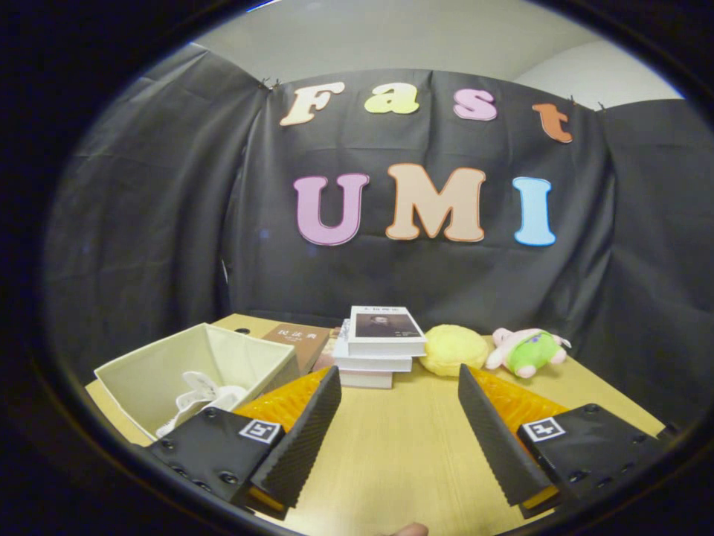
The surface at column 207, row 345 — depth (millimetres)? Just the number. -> 367
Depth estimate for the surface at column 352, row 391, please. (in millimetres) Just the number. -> 453
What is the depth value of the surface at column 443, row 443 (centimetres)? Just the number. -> 27.4
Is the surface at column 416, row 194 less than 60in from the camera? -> yes
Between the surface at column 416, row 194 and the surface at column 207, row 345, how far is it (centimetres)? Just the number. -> 86.1
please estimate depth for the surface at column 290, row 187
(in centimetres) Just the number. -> 98.3
